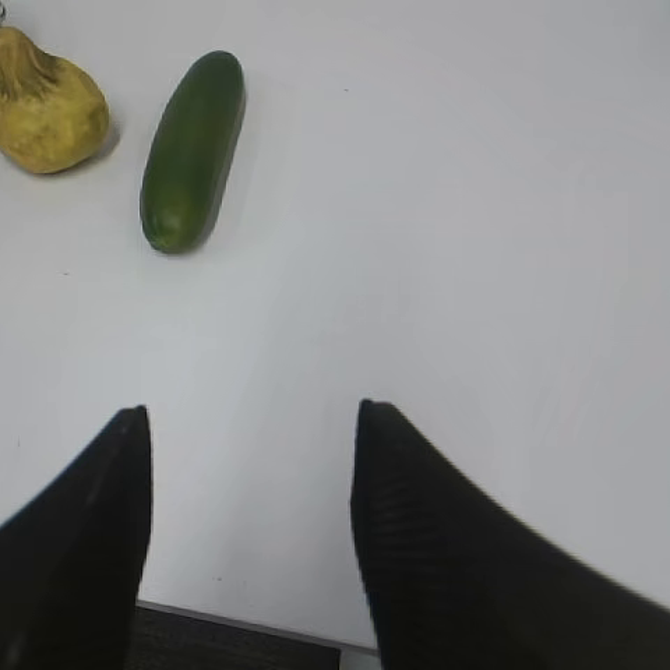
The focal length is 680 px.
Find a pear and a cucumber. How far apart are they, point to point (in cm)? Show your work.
Pear: pixel (48, 108), depth ≈ 40.6 cm
Cucumber: pixel (193, 147), depth ≈ 41.5 cm
Gap in the image plane ≈ 8.7 cm
Depth gap = 41.5 - 40.6 = 0.9 cm
Distance = √(gap in the image plane² + depth gap²) = √(8.7² + 0.9²) = 8.7 cm
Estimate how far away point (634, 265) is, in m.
0.435
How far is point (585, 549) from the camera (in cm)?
33.1
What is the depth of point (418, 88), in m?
0.523
